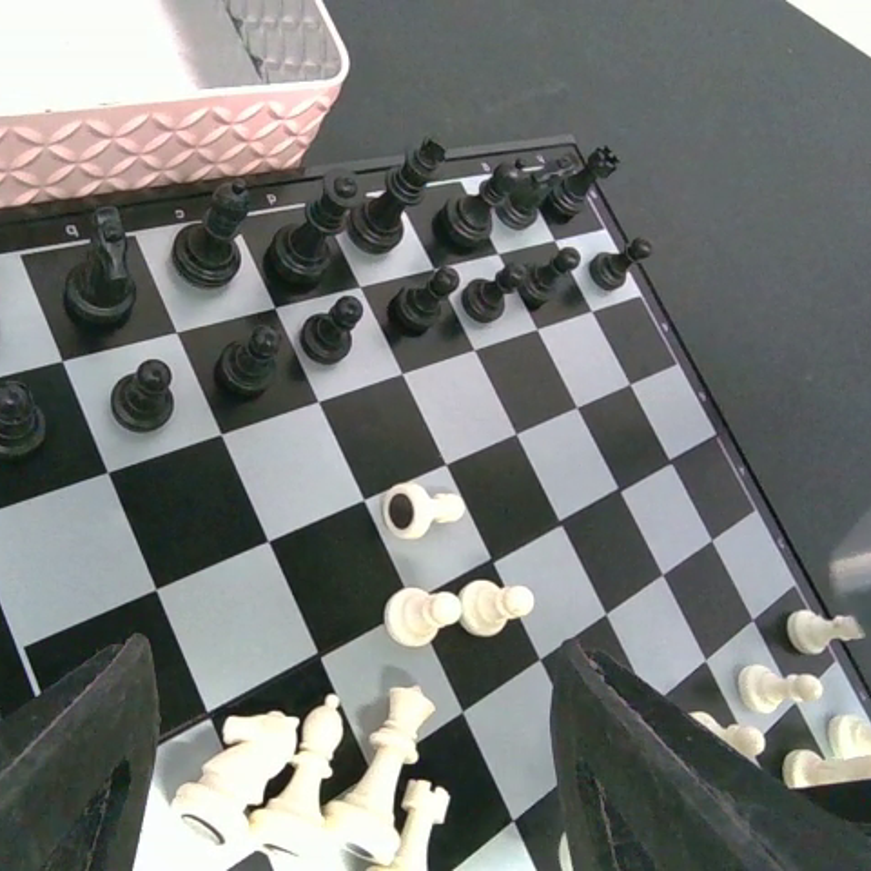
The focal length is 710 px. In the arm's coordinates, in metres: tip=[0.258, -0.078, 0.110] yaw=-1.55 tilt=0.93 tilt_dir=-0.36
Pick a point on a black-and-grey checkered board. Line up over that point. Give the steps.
Black-and-grey checkered board: pixel (224, 536)
Spot straight below the gripper: (197, 705)
Error right in the picture ≈ 0.004 m
Error up in the picture ≈ 0.041 m
Picture right, in the arm's axes = (cos(yaw), sin(yaw)) = (cos(-1.55), sin(-1.55)) = (0.021, -1.000)
Picture up, in the arm's axes = (-sin(yaw), cos(yaw)) = (1.000, 0.021)
Move = error right × picture right + error up × picture up = 0.004 × (0.021, -1.000) + 0.041 × (1.000, 0.021) = (0.041, -0.003) m
Goal = tip + move = (0.258, -0.078) + (0.041, -0.003) = (0.299, -0.081) m
Distance to move = √(0.041² + (-0.003)²) = 0.041 m
Already lined up (within 0.02 m)? 0.041 ≥ 0.02, so no
